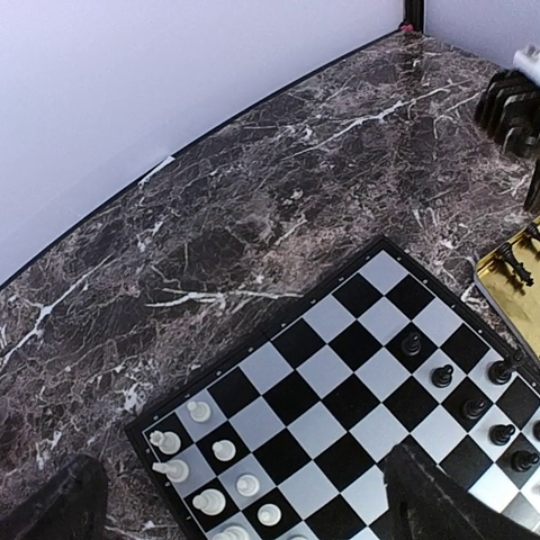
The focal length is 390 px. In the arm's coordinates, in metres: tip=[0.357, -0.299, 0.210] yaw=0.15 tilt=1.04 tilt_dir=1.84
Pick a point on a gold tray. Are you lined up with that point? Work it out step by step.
Gold tray: at (531, 309)
Going straight down, the gripper lands at: (298, 494)
Offset right in the picture ≈ 0.221 m
Offset up in the picture ≈ 0.118 m
Picture right, in the arm's axes = (cos(yaw), sin(yaw)) = (cos(0.15), sin(0.15)) = (0.989, 0.149)
Picture up, in the arm's axes = (-sin(yaw), cos(yaw)) = (-0.149, 0.989)
Move = offset right × picture right + offset up × picture up = 0.221 × (0.989, 0.149) + 0.118 × (-0.149, 0.989) = (0.201, 0.150) m
Goal = tip + move = (0.357, -0.299) + (0.201, 0.150) = (0.558, -0.149) m
Distance to move = √(0.201² + 0.150²) = 0.251 m
Lined up (within 0.02 m)? 0.251 ≥ 0.02, so no
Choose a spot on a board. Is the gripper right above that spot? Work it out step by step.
Board: at (321, 393)
Going straight down, the gripper lands at: (298, 494)
Offset right in the picture ≈ 0.021 m
Offset up in the picture ≈ 0.074 m
Picture right, in the arm's axes = (cos(yaw), sin(yaw)) = (cos(0.15), sin(0.15)) = (0.989, 0.149)
Picture up, in the arm's axes = (-sin(yaw), cos(yaw)) = (-0.149, 0.989)
Move = offset right × picture right + offset up × picture up = 0.021 × (0.989, 0.149) + 0.074 × (-0.149, 0.989) = (0.010, 0.076) m
Goal = tip + move = (0.357, -0.299) + (0.010, 0.076) = (0.367, -0.223) m
Distance to move = √(0.010² + 0.076²) = 0.077 m
Lined up (within 0.02 m)? 0.077 ≥ 0.02, so no
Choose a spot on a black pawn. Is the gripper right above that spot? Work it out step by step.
Black pawn: at (441, 377)
Going straight down, the gripper lands at: (298, 494)
Offset right in the picture ≈ 0.113 m
Offset up in the picture ≈ 0.071 m
Picture right, in the arm's axes = (cos(yaw), sin(yaw)) = (cos(0.15), sin(0.15)) = (0.989, 0.149)
Picture up, in the arm's axes = (-sin(yaw), cos(yaw)) = (-0.149, 0.989)
Move = offset right × picture right + offset up × picture up = 0.113 × (0.989, 0.149) + 0.071 × (-0.149, 0.989) = (0.101, 0.087) m
Goal = tip + move = (0.357, -0.299) + (0.101, 0.087) = (0.458, -0.212) m
Distance to move = √(0.101² + 0.087²) = 0.133 m
Lined up (within 0.02 m)? 0.133 ≥ 0.02, so no
